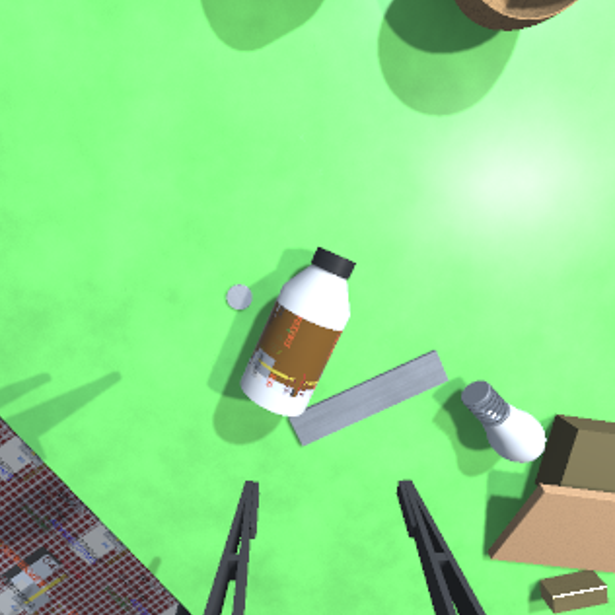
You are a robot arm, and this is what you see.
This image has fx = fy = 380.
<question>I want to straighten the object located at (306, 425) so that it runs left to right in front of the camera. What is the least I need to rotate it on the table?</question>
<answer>Approx. 24°</answer>
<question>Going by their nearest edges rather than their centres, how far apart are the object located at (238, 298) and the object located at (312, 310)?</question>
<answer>Approx. 2 cm</answer>
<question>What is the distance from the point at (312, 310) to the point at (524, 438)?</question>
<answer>Approx. 20 cm</answer>
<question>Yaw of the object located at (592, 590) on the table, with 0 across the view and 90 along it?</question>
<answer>Approx. 10°</answer>
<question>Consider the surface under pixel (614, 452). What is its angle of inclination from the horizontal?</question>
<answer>Approx. 0°</answer>
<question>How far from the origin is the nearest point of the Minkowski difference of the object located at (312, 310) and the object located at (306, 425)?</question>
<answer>Approx. 2 cm</answer>
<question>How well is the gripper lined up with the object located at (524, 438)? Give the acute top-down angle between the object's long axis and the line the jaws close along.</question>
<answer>Approx. 47°</answer>
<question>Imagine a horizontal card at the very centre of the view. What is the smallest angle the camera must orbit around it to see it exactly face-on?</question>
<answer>Approx. 14°</answer>
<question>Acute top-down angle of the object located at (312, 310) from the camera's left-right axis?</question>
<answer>Approx. 66°</answer>
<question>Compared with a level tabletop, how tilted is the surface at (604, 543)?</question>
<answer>Approx. 19°</answer>
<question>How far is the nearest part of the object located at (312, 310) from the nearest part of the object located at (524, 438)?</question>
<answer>Approx. 12 cm</answer>
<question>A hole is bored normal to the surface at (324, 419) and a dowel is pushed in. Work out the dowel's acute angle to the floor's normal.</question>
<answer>Approx. 0°</answer>
